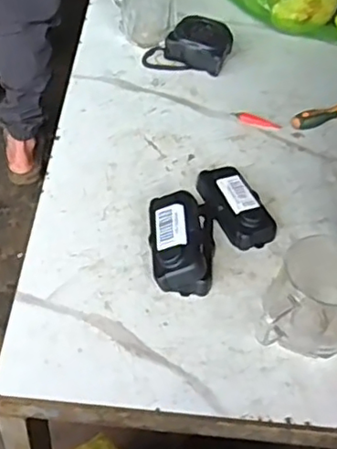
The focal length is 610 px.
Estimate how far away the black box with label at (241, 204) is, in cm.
66.3
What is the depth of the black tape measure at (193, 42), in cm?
86.8
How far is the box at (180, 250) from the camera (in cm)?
61.6
